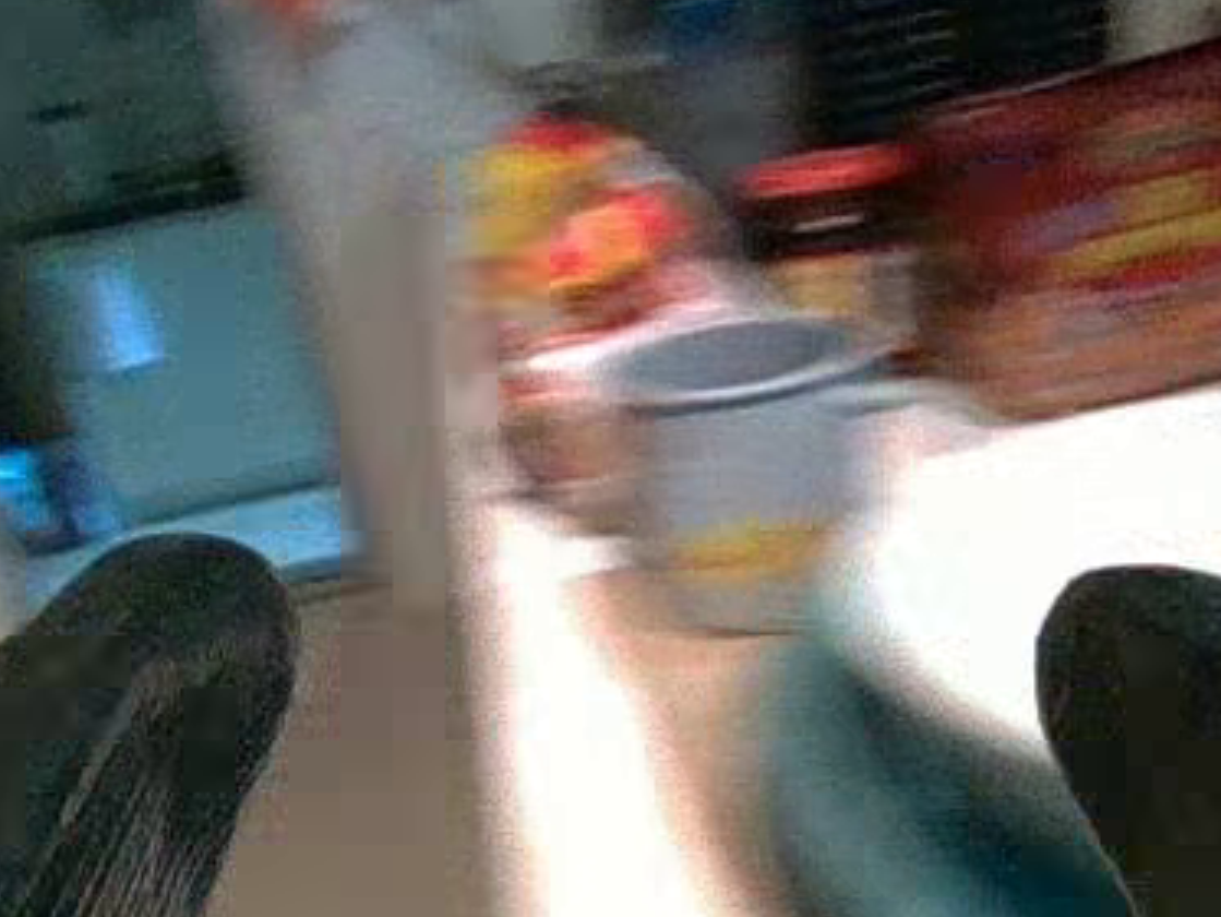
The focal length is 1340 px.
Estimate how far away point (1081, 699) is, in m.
0.099
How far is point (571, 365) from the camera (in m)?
0.479
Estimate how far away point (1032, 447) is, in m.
0.316
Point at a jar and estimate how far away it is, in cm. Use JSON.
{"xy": [829, 224], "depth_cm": 54.4}
